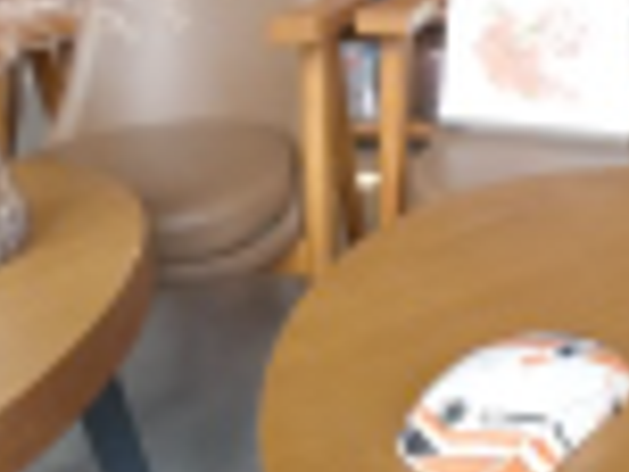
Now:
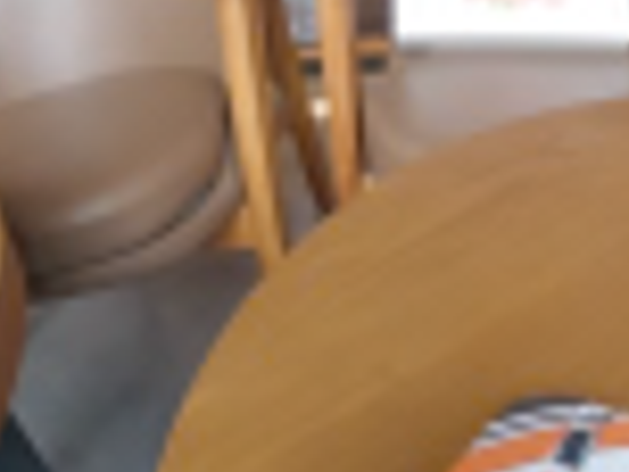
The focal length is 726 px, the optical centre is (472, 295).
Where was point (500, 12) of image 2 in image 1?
[526, 105]
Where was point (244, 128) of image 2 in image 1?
[311, 176]
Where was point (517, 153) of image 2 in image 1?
[523, 196]
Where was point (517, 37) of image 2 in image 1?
[538, 126]
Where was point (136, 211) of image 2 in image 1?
[222, 226]
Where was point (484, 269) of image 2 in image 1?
[492, 258]
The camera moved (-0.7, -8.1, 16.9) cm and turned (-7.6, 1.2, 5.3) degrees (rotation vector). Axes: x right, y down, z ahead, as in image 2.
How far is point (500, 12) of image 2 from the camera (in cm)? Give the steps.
In image 1: (526, 105)
Lens distortion: too large to triangulate
Estimated depth ≈ 81.6 cm
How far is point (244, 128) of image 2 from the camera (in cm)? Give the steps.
In image 1: (311, 176)
Lens distortion: too large to triangulate
Estimated depth ≈ 72.4 cm
